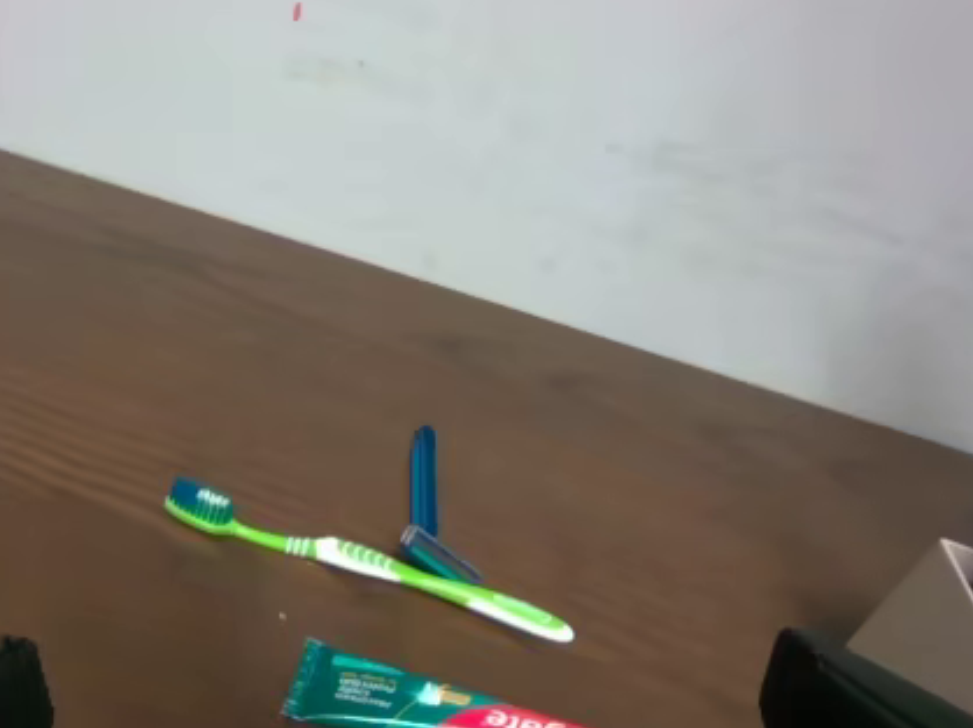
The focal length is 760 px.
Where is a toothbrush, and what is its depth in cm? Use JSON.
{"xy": [199, 505], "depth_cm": 32.8}
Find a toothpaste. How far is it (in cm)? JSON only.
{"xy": [352, 694], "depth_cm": 26.8}
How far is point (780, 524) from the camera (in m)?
0.450
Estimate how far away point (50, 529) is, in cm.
30.9
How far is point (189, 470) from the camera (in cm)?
36.0
